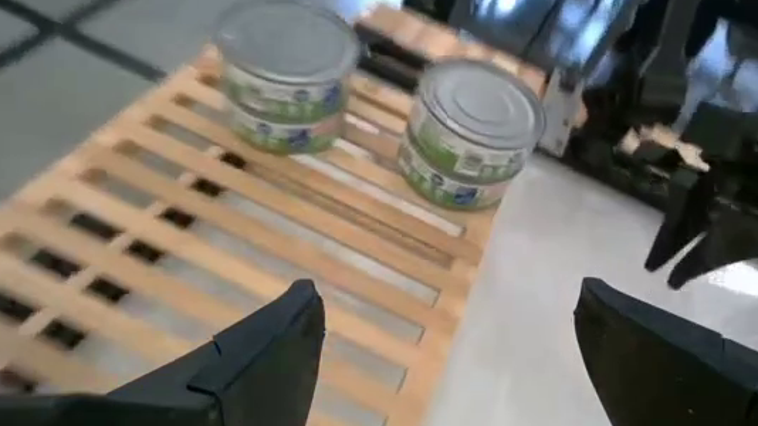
Query: Robot, how far up or down in your own frame do you need to shift to line up with the can at (476, 125)? Use inches.
Result: 0.7in up
Query: The gripper needs to line up with the can at (476, 125); what side-to-side move does that take? Use inches.
Result: 1.2in right
Query: Compute the distance along the gripper's forward axis from the finger tips to the can at (476, 125). Use inches.
Result: ~7.0in
